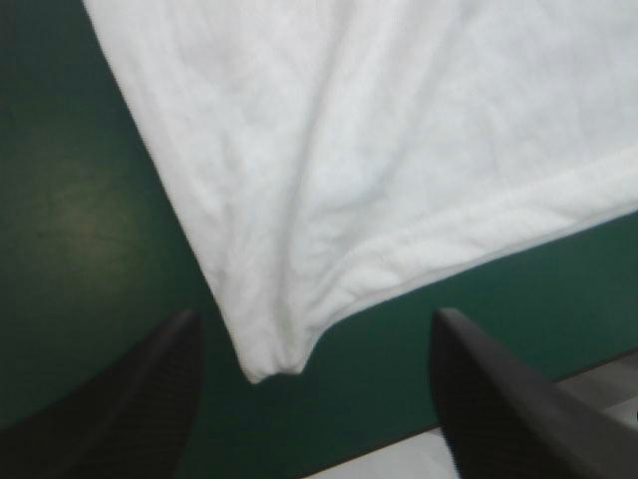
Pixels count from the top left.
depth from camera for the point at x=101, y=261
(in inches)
roughly 7.0 inches

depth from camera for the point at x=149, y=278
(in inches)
roughly 7.1 inches

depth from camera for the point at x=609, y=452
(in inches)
roughly 2.5 inches

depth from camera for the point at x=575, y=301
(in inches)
roughly 7.6 inches

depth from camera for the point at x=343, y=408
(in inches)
roughly 7.8 inches

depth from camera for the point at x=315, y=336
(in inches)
roughly 7.4 inches

